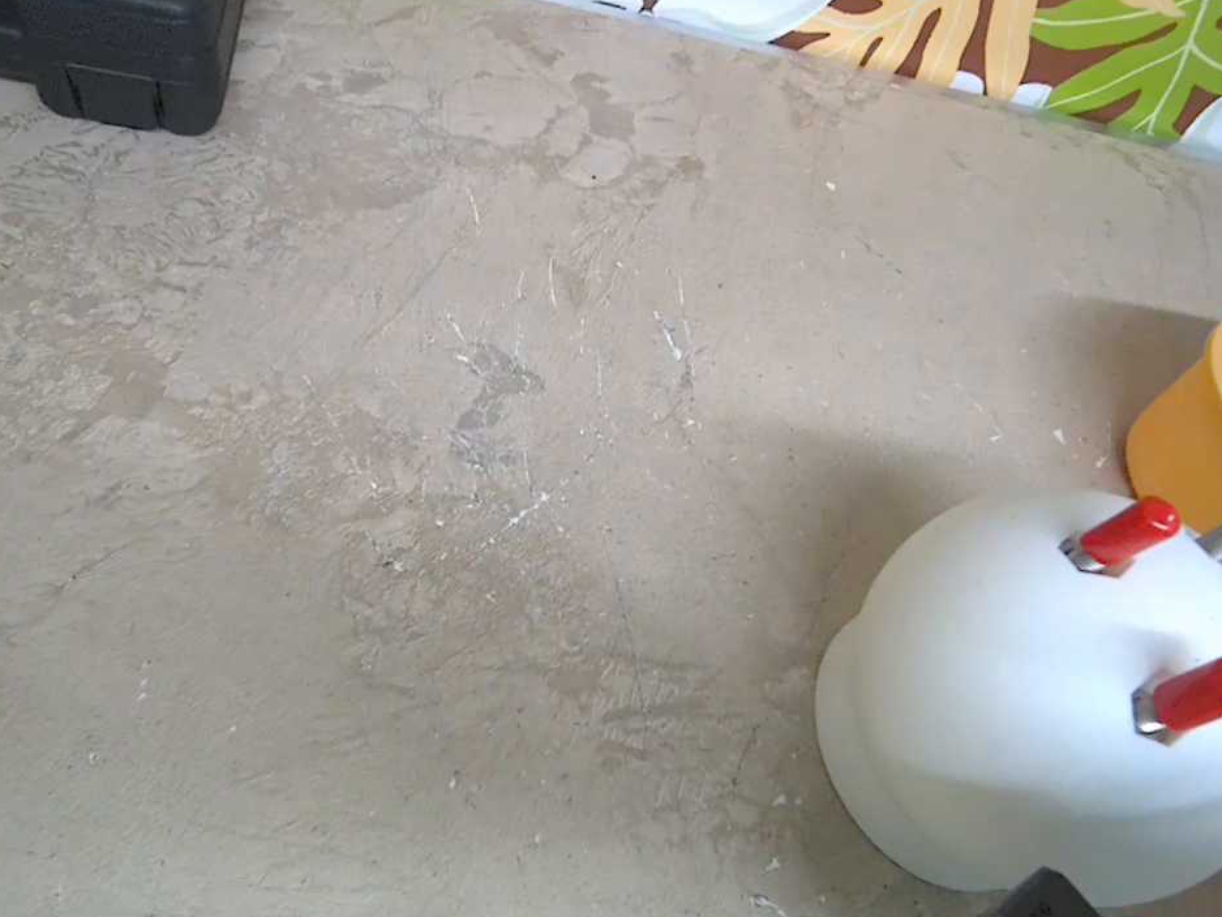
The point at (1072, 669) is 0.106 meters above the table.
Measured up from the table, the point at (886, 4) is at 0.016 meters.
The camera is 0.289 meters above the table.
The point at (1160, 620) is 0.117 meters above the table.
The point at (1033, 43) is 0.016 meters above the table.
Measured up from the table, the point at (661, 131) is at 0.000 meters.
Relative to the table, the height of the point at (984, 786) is 0.078 meters.
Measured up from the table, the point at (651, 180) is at 0.000 meters.
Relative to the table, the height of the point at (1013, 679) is 0.096 meters.
